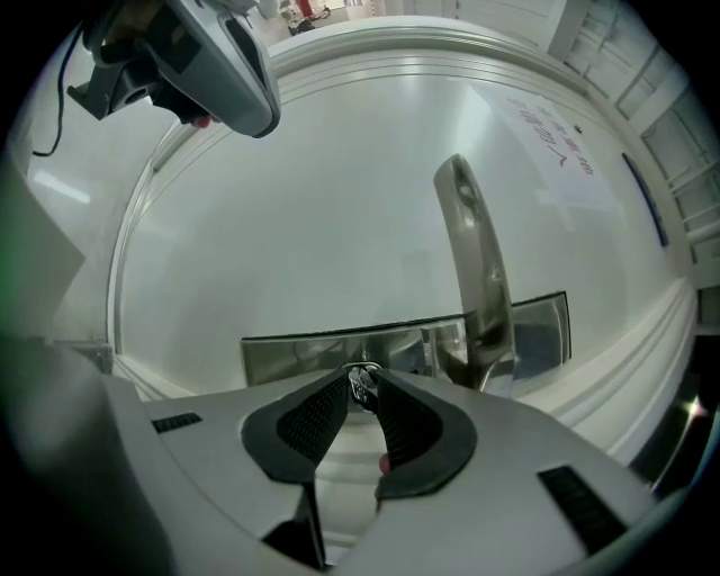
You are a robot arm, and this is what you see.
The depth of the spot at pixel [422, 306] is 12.9 centimeters.
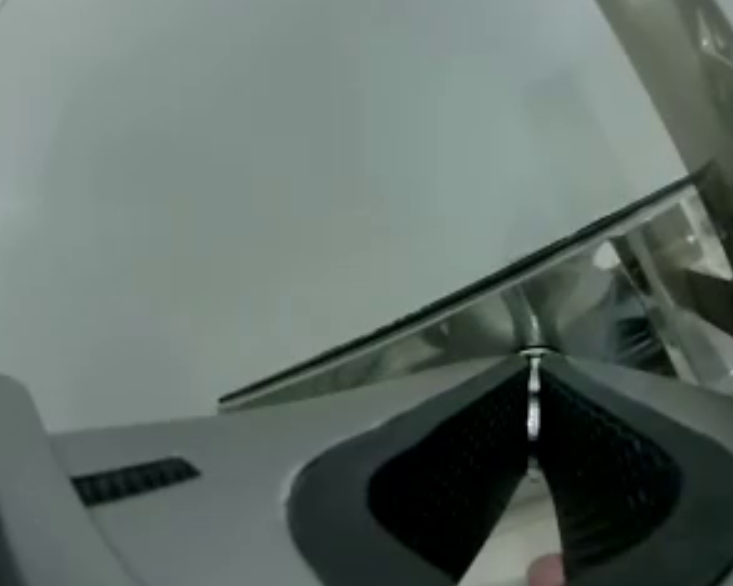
The depth of the spot at pixel [441, 96] is 12.2 centimeters.
